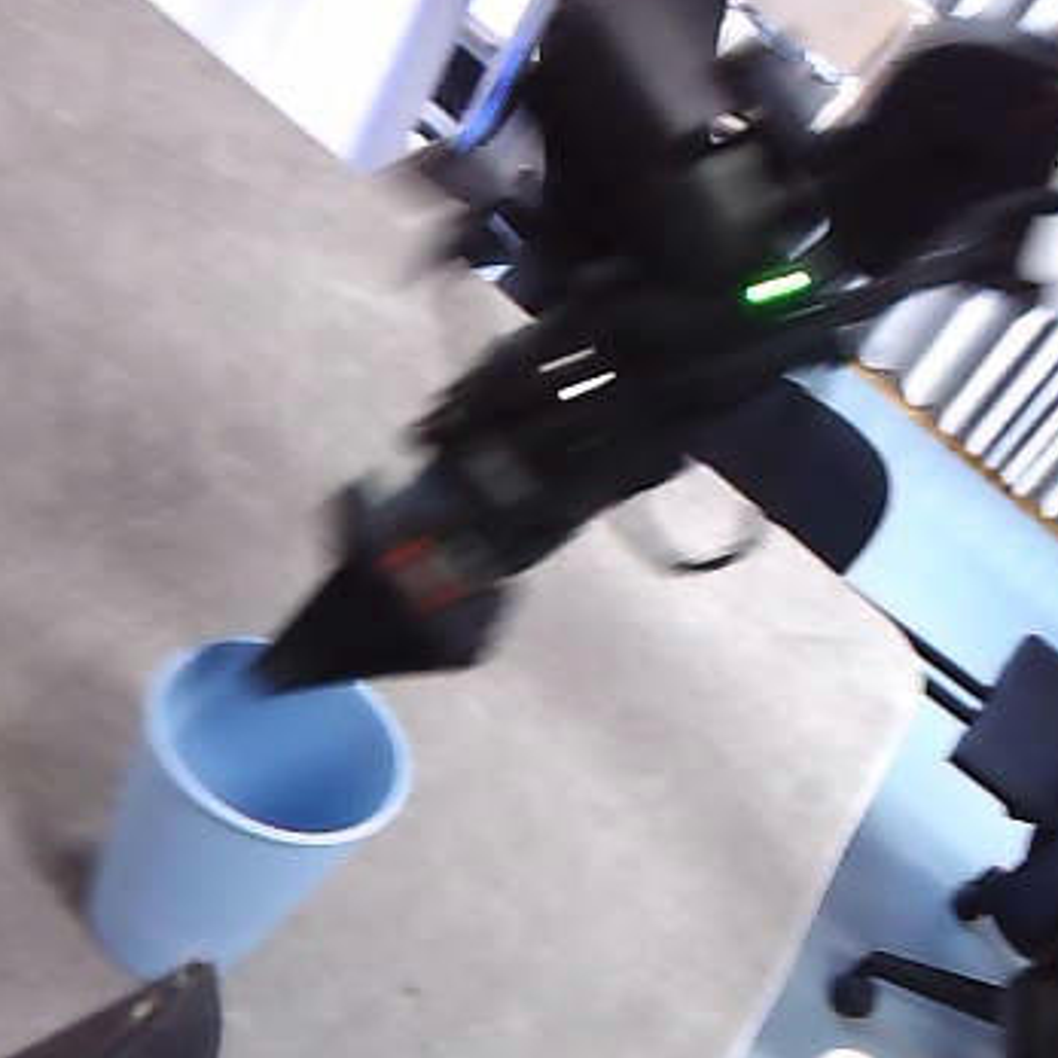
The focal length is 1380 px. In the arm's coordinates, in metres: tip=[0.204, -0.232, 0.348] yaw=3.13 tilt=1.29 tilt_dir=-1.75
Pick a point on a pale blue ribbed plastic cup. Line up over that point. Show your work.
Pale blue ribbed plastic cup: pixel (254, 788)
Spot straight below the gripper: below the image
Gap right in the image ≈ -0.022 m
Gap up in the image ≈ 0.277 m
Image right, in the arm's axes = (cos(yaw), sin(yaw)) = (cos(3.13), sin(3.13)) = (-1.000, 0.012)
Image up, in the arm's axes = (-sin(yaw), cos(yaw)) = (-0.012, -1.000)
Move = gap right × image right + gap up × image up = -0.022 × (-1.000, 0.012) + 0.277 × (-0.012, -1.000) = (0.019, -0.277) m
Target = tip + move = (0.204, -0.232) + (0.019, -0.277) = (0.223, -0.509) m
Length of the move = √(0.019² + (-0.277)²) = 0.278 m
Lined up before moving (within 0.02 m)? 0.278 ≥ 0.02, so no
